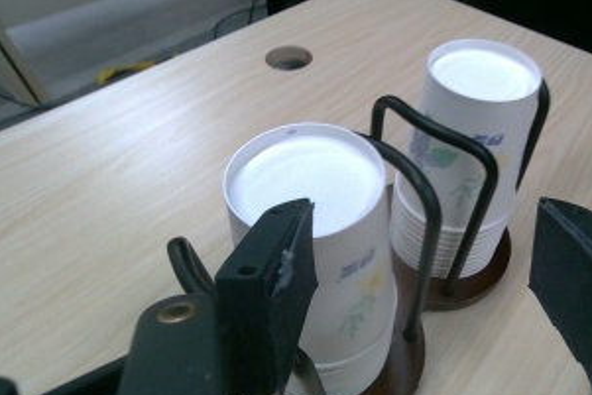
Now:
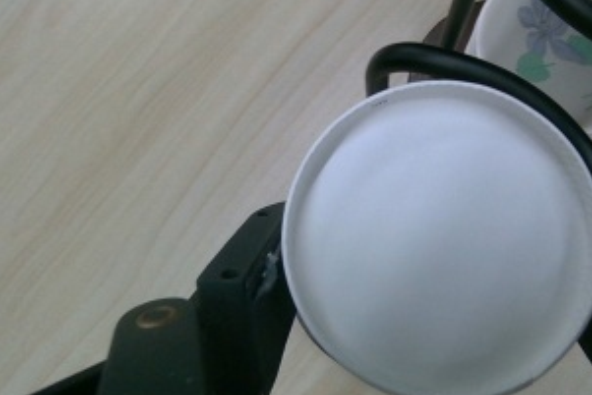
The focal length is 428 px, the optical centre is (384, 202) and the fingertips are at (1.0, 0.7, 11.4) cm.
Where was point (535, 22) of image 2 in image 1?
[416, 147]
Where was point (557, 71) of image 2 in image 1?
[431, 176]
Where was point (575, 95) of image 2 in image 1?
[446, 193]
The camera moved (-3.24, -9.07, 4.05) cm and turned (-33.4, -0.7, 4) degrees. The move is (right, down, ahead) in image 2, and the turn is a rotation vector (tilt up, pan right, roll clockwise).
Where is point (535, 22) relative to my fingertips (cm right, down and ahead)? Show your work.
Match in image 1: (416, 147)
Lens distortion: small
With the camera's turn undone = (416, 147) rotated by (33.4, 0.7, -4) degrees = (416, -170)
Disparity in y = -170 − 22 = -192 px
Pixels from centre = -170 − 202 = -372 px
Depth = (focal length × move down − pixels from centre × move ahead) ÷ disparity = (428 × (-9.07) − (-372) × 4.05) ÷ (-192) = (-3881.96 − (-1506.6)) ÷ (-192) = -2375.36 ÷ (-192) = 12.4 cm
Right of the camera = (x − centre x) × depth ÷ focal length = (535 − 384) × 12.4 ÷ 428 = 4.4 cm
Down from the camera = (y − centre y) × depth ÷ focal length = (22 − 202) × 12.4 ÷ 428 = -5.2 cm
Offset = (right, down, depth) − fingertips = (4.4, -5.2, 12.4) − (1.0, 0.7, 11.4) = (3.4, -5.9, 1.0) cm
Between the fingers? no
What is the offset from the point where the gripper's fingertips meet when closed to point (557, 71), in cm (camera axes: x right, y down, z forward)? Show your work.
Match in image 1: (431, 176)
Lens distortion: small
With the camera's turn undone = (431, 176) rotated by (33.4, 0.7, -4) degrees = (436, -124)
Disparity in y = -124 − 71 = -195 px
Pixels from centre = -124 − 202 = -326 px
Depth = (focal length × move down − pixels from centre × move ahead) ÷ disparity = (428 × (-9.07) − (-326) × 4.05) ÷ (-195) = (-3881.96 − (-1320.3)) ÷ (-195) = -2561.66 ÷ (-195) = 13.1 cm
Right of the camera = (x − centre x) × depth ÷ focal length = (557 − 384) × 13.1 ÷ 428 = 5.3 cm
Down from the camera = (y − centre y) × depth ÷ focal length = (71 − 202) × 13.1 ÷ 428 = -4.0 cm
Offset = (right, down, depth) − fingertips = (5.3, -4.0, 13.1) − (1.0, 0.7, 11.4) = (4.3, -4.7, 1.7) cm
Between the fingers? no
